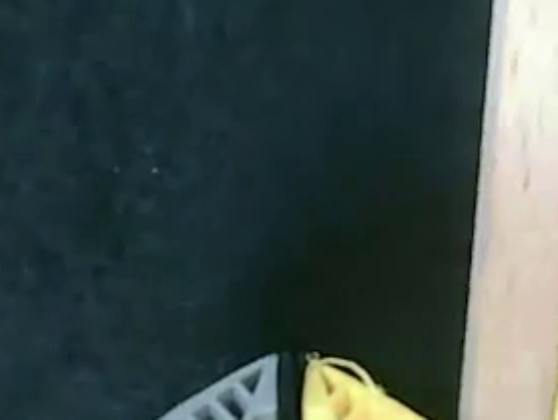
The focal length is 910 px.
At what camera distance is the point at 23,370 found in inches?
4.78

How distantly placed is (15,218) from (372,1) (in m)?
0.051

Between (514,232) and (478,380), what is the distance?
0.81 inches

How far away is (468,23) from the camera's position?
10.6cm

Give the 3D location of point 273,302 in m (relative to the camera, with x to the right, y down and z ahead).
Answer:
(-0.001, 0.012, 0.116)

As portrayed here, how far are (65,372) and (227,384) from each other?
2.2cm

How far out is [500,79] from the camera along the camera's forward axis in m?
0.105

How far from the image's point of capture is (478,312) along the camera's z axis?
0.114m

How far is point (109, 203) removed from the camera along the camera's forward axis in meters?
0.115

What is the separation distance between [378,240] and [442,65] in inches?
0.89

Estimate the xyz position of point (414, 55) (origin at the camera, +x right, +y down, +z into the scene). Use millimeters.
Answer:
(16, -18, 107)

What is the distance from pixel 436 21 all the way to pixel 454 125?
0.041 ft

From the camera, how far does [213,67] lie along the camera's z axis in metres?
0.109

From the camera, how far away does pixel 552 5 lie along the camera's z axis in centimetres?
10.2

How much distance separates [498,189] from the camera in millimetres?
109

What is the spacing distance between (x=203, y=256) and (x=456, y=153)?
0.111 ft

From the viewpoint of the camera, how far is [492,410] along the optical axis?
117mm

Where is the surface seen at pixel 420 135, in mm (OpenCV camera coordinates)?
(17, -9, 109)
